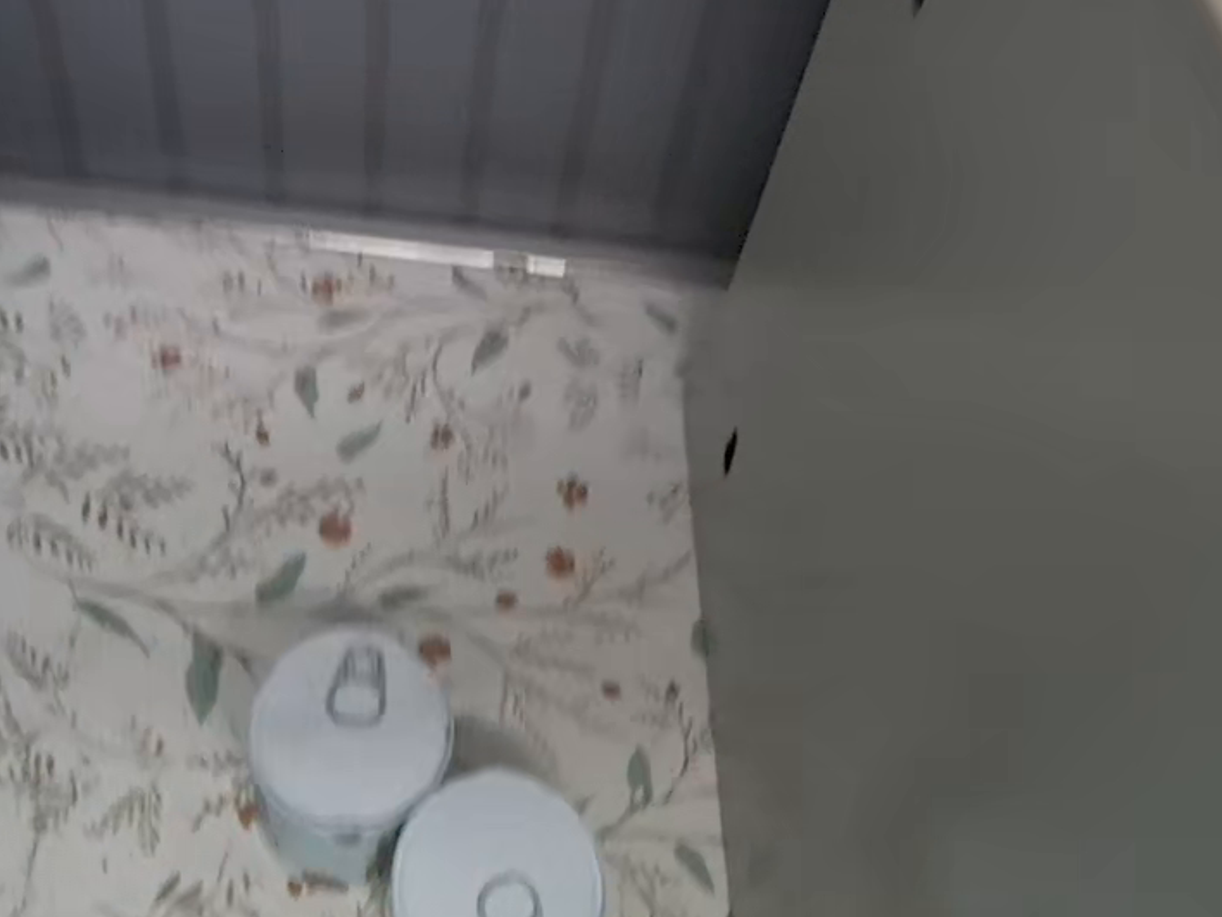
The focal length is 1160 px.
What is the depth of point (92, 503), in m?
0.532
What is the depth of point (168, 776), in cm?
46.6
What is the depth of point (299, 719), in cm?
42.3
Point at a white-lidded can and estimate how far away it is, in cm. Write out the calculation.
Location: (347, 714)
Edge pixels: (259, 689), (413, 805)
Size in pixels = √((413 - 259)² + (805 - 689)²) = 193 px
Real size ≈ 7.0 cm
Distance = focal length · real size / size in pixels = 1160 · 7.0 / 193 = 42.1 cm
